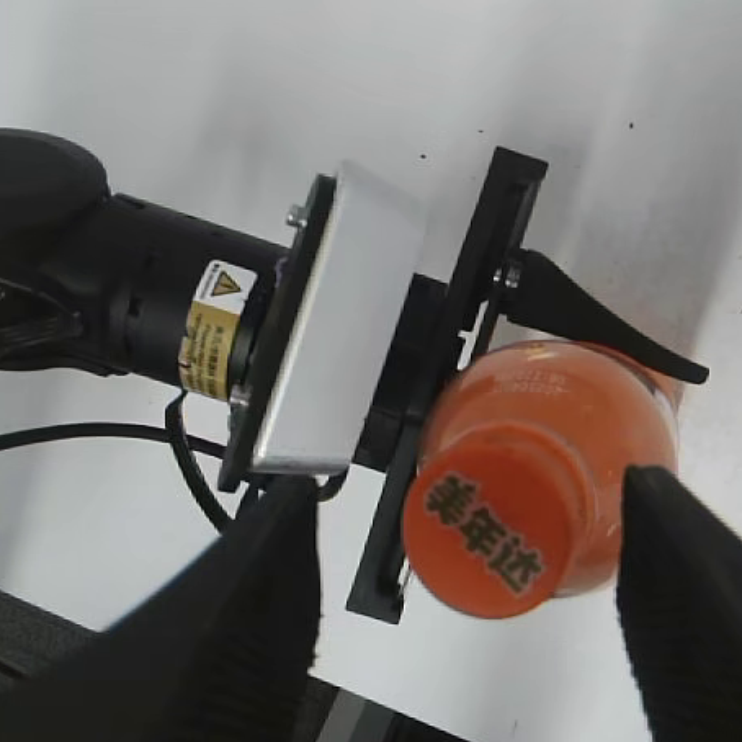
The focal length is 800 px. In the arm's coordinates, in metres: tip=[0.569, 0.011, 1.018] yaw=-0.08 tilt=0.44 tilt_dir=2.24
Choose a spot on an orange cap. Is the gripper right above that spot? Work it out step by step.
Orange cap: at (496, 507)
Going straight down, the gripper lands at: (484, 518)
Error right in the image ~ 0.002 m
Error up in the image ~ 0.001 m
Image right, in the arm's axes = (cos(yaw), sin(yaw)) = (cos(-0.08), sin(-0.08)) = (0.997, -0.080)
Image up, in the arm's axes = (-sin(yaw), cos(yaw)) = (0.080, 0.997)
Move = error right * image right + error up * image up = 0.002 * (0.997, -0.080) + 0.001 * (0.080, 0.997) = (0.002, 0.001) m
Target = tip + move = (0.569, 0.011) + (0.002, 0.001) = (0.571, 0.012) m
Distance to move = sqrt(0.002**2 + 0.001**2) = 0.002 m
Lined up (within 0.02 m)? 0.002 < 0.02, so yes
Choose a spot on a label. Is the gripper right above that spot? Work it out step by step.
Label: at (226, 285)
Going straight down, the gripper lands at: (484, 518)
Error right in the image ~ -0.107 m
Error up in the image ~ 0.036 m
Image right, in the arm's axes = (cos(yaw), sin(yaw)) = (cos(-0.08), sin(-0.08)) = (0.997, -0.080)
Image up, in the arm's axes = (-sin(yaw), cos(yaw)) = (0.080, 0.997)
Move = error right * image right + error up * image up = -0.107 * (0.997, -0.080) + 0.036 * (0.080, 0.997) = (-0.104, 0.044) m
Target = tip + move = (0.569, 0.011) + (-0.104, 0.044) = (0.465, 0.055) m
Distance to move = sqrt((-0.104)**2 + 0.044**2) = 0.113 m
Lined up (within 0.02 m)? 0.113 >= 0.02, so no
